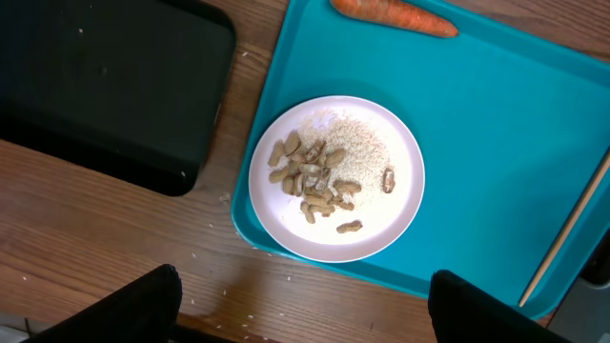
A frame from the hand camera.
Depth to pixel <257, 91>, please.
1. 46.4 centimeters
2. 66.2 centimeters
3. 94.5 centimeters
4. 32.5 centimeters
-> 4
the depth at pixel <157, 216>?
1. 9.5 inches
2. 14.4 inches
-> 2
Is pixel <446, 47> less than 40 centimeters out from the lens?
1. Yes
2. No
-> 1
